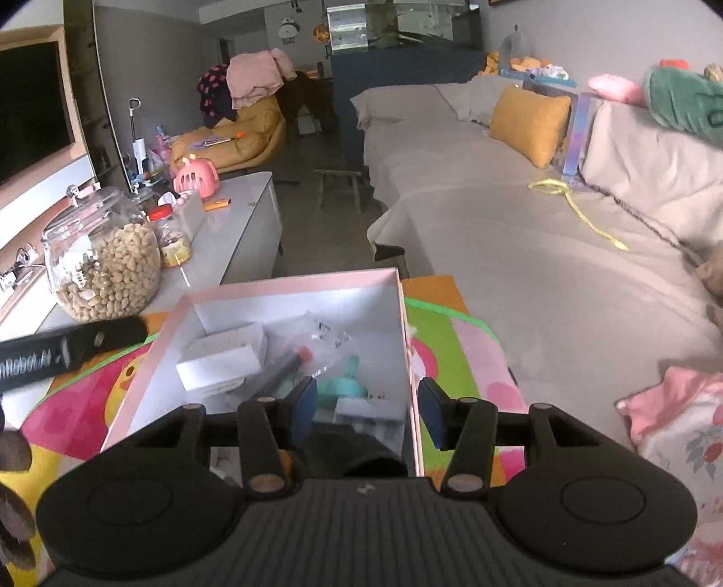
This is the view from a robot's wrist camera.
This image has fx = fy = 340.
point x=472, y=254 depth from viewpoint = 54.2 centimeters.
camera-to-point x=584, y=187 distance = 78.5 centimeters.
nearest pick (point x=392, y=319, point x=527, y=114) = Point x=392, y=319.
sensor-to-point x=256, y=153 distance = 171.0 centimeters.
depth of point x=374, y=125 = 159.2 centimeters.
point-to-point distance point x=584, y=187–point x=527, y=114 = 33.8 centimeters.
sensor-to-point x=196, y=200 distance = 85.4 centimeters.
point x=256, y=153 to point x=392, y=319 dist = 180.0 centimeters.
